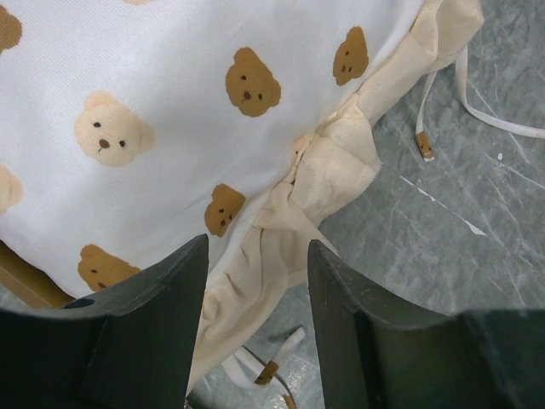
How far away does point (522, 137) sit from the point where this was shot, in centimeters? 36.7
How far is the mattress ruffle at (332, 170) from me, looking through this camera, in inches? 9.5
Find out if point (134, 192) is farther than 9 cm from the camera Yes
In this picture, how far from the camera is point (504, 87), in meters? 0.375
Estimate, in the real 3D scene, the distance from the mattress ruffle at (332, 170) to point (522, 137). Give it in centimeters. 27.3
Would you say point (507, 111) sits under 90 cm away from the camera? Yes
